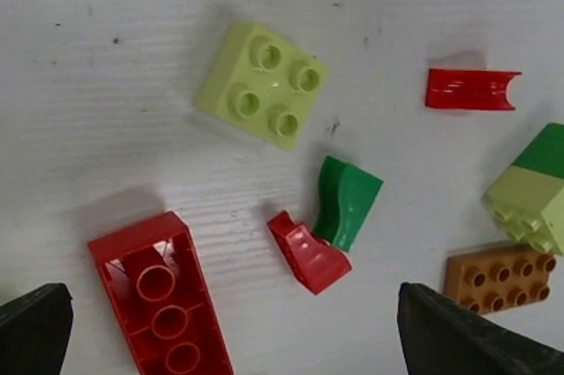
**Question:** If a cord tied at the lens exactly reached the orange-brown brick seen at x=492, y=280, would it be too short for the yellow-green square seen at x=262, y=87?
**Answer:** no

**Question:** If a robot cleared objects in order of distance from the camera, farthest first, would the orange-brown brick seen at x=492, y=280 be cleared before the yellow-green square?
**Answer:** yes

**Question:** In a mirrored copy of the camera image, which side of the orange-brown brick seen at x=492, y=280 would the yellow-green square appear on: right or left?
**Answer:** right

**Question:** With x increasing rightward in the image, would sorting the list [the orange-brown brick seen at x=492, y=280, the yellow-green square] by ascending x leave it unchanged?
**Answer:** no

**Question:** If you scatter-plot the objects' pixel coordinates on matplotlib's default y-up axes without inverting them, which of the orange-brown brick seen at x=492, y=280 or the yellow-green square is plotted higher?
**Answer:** the orange-brown brick

